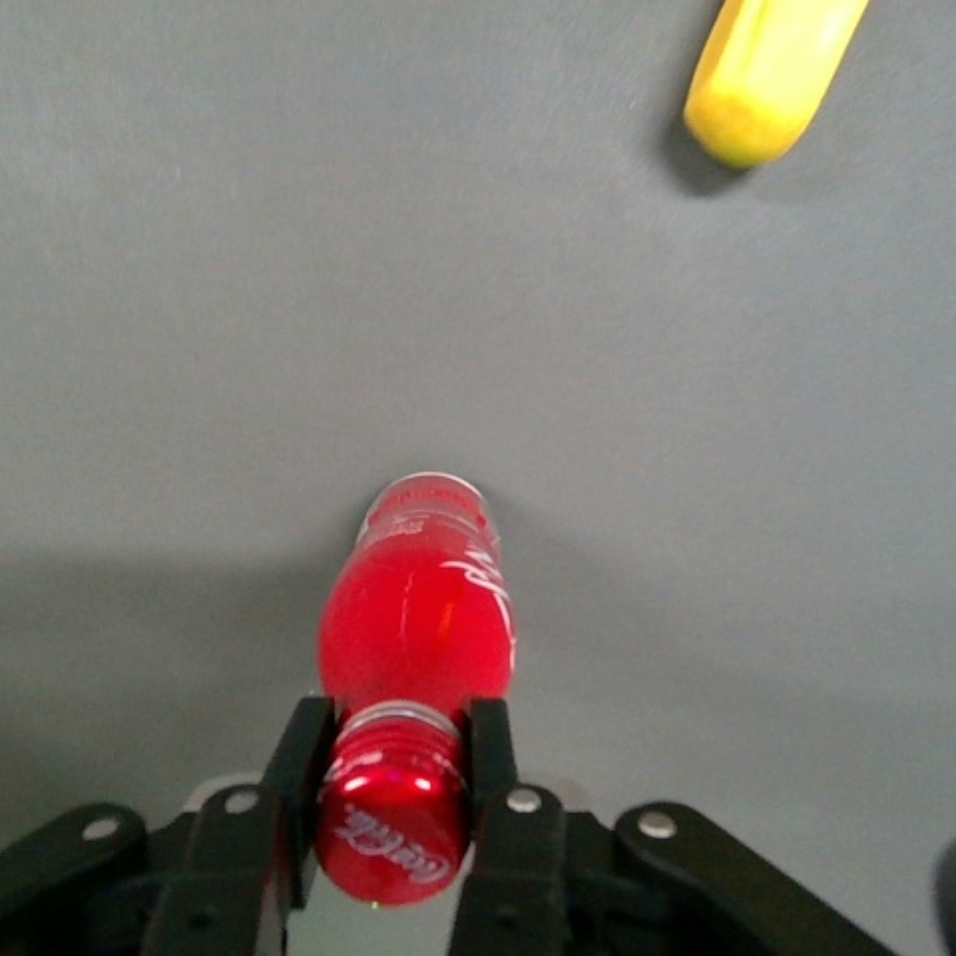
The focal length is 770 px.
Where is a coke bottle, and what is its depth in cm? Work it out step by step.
Position in the image: (415, 626)
Endpoints: (322, 686), (505, 690)
Apparent size = √((505 - 322)² + (690 - 686)²) = 183 px
True size ≈ 4.3 cm
Distance from the camera = focal length × true size / apparent size = 770 × 4.3 / 183 = 18.1 cm
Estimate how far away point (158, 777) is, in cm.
34.0
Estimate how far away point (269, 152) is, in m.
0.29
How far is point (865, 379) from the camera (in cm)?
31.2
